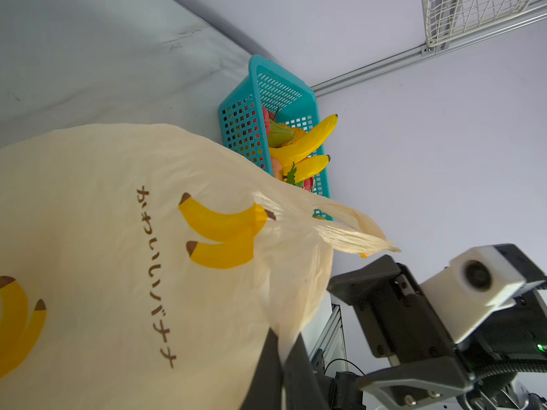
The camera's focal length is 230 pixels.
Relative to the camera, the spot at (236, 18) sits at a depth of 427 millimeters.
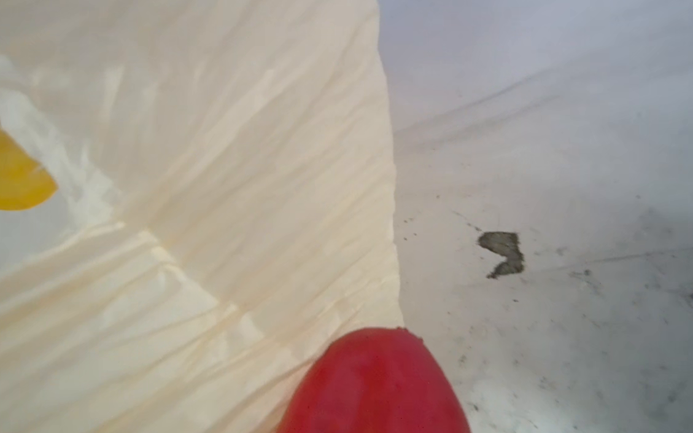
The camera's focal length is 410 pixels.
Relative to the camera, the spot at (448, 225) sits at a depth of 257 millimeters.
